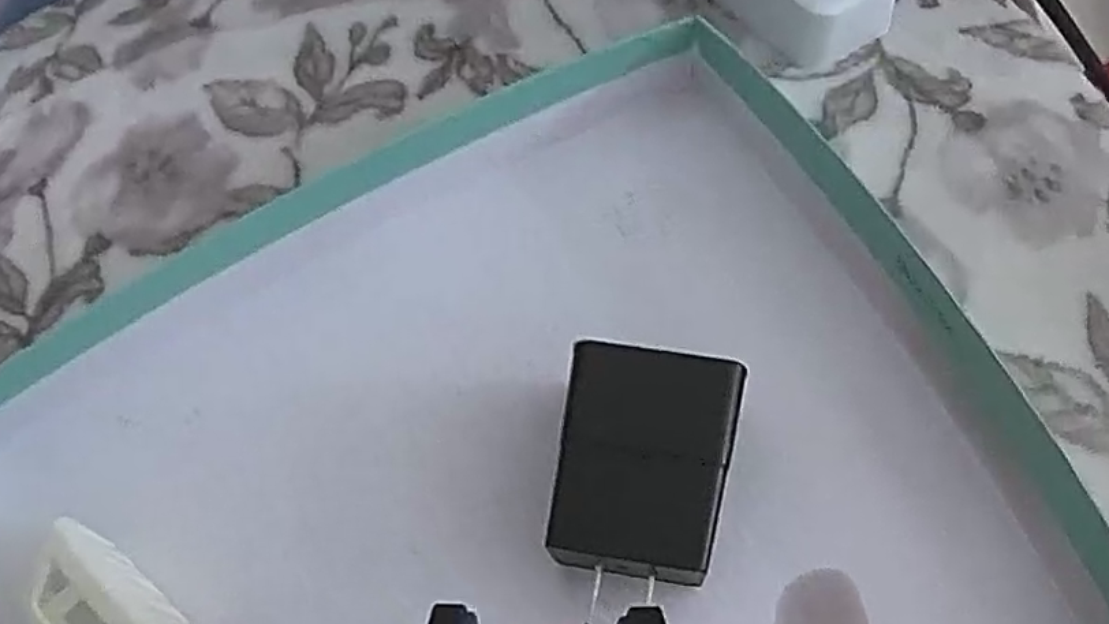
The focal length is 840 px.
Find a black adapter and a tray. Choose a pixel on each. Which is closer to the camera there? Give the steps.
Black adapter: at (645, 448), depth: about 19.0 cm
Tray: at (312, 417), depth: about 23.7 cm
Compare the depths: 19.0 < 23.7
Answer: black adapter
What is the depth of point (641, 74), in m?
0.25
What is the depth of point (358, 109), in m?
0.28
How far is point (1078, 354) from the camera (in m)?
0.22
